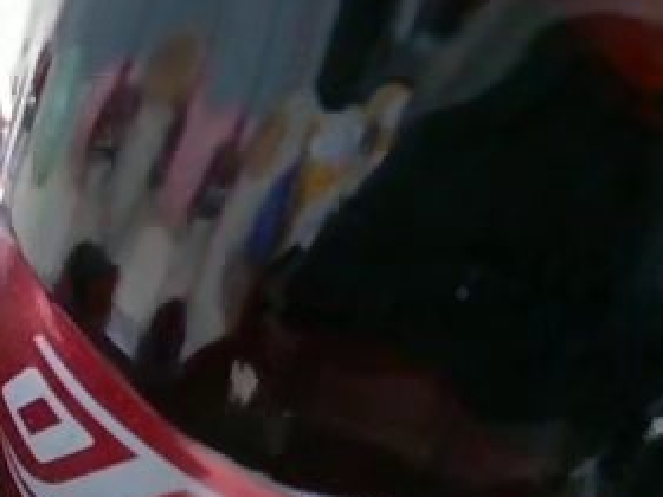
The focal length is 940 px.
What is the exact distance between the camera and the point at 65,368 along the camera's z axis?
0.057 meters

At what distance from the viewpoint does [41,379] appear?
5.8 cm

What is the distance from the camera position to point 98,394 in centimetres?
5.6

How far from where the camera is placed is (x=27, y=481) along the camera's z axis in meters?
0.062

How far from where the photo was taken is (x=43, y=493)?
0.061m

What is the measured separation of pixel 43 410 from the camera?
5.9 centimetres

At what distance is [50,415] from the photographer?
59 mm

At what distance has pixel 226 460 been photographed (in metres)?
0.055
